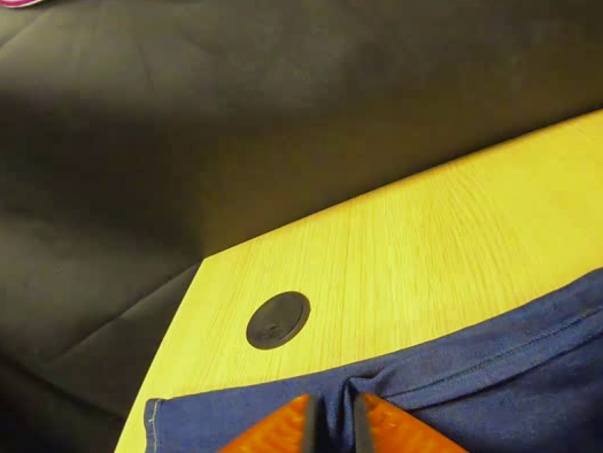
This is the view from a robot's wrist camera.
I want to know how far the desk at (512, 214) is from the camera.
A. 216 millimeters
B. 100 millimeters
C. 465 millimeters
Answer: A. 216 millimeters
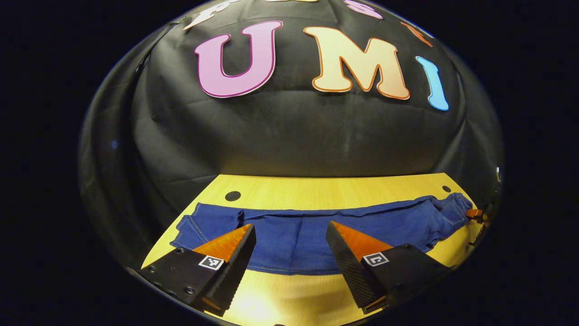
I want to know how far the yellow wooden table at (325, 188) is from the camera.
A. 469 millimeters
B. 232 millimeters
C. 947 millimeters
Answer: A. 469 millimeters
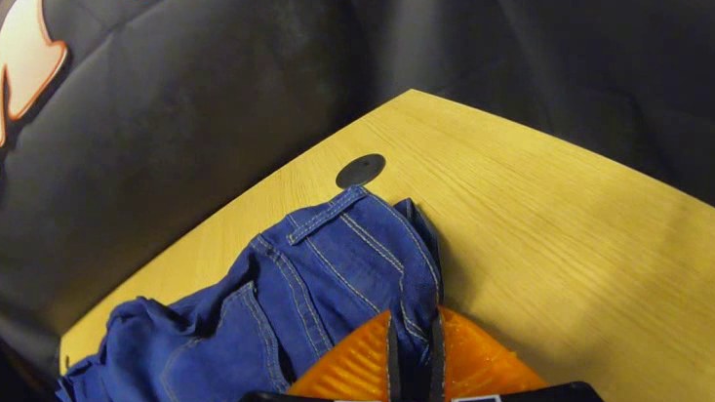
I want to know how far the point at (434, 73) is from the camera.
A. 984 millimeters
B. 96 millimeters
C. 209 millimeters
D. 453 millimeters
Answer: D. 453 millimeters
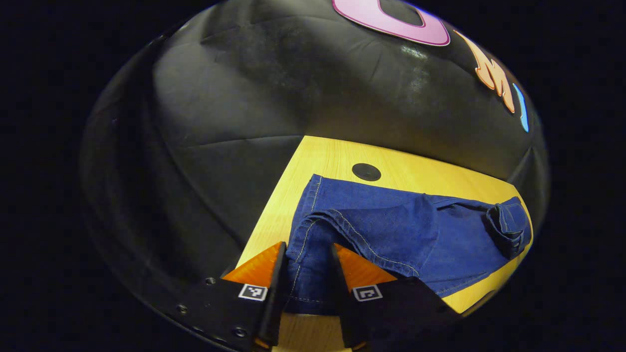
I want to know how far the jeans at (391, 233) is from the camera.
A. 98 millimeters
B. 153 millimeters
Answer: B. 153 millimeters
